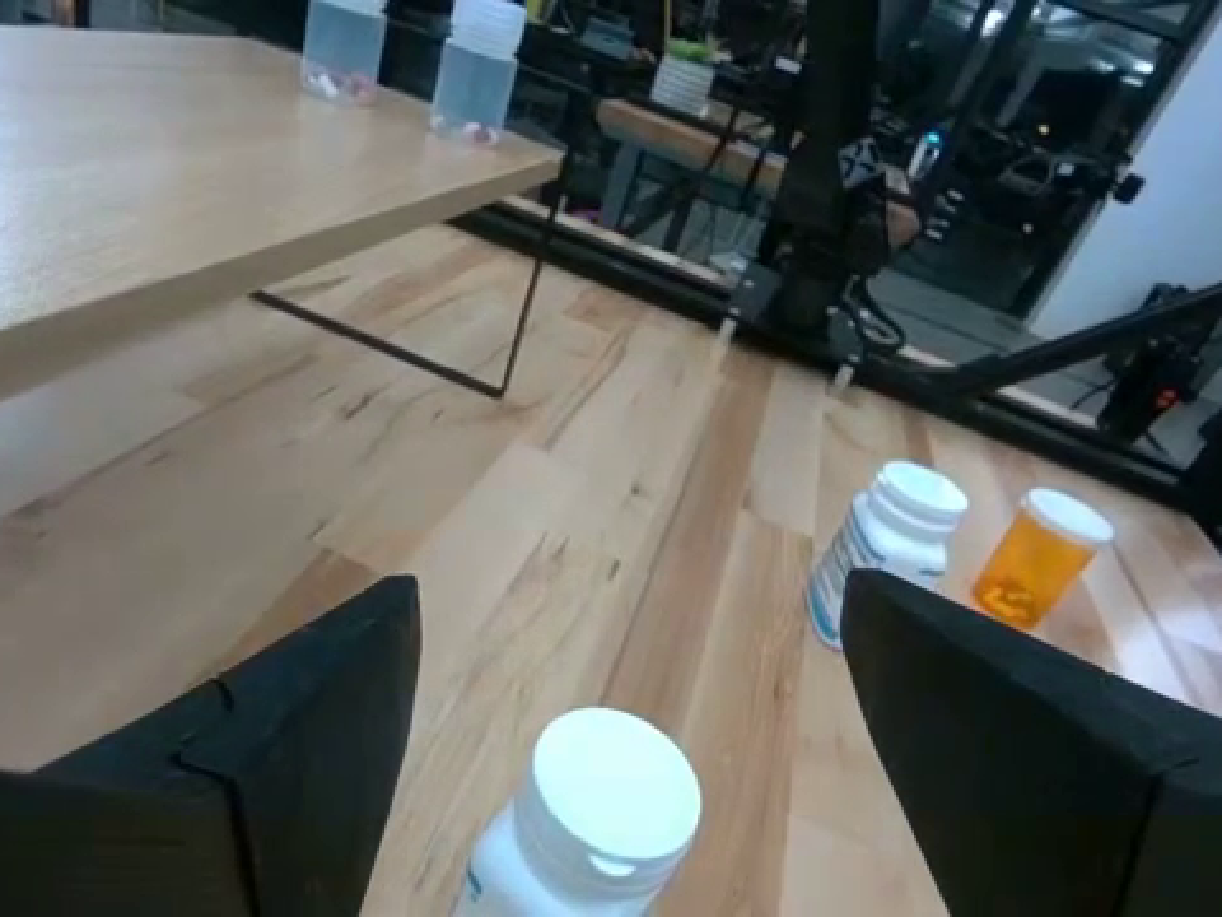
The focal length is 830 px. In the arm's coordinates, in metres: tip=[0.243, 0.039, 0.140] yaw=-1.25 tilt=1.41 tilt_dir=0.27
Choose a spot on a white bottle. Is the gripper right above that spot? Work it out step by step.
White bottle: pixel (594, 813)
Going straight down, the gripper lands: below the image
Offset right in the image ≈ 0.021 m
Offset up in the image ≈ 0.027 m
Image right, in the arm's axes = (cos(yaw), sin(yaw)) = (cos(-1.25), sin(-1.25)) = (0.315, -0.949)
Image up, in the arm's axes = (-sin(yaw), cos(yaw)) = (0.949, 0.315)
Move = offset right × image right + offset up × image up = 0.021 × (0.315, -0.949) + 0.027 × (0.949, 0.315) = (0.032, -0.011) m
New position = tip + move = (0.243, 0.039) + (0.032, -0.011) = (0.275, 0.028) m
Length of the move = √(0.032² + (-0.011)²) = 0.034 m
Lined up (within 0.02 m)? 0.034 ≥ 0.02, so no
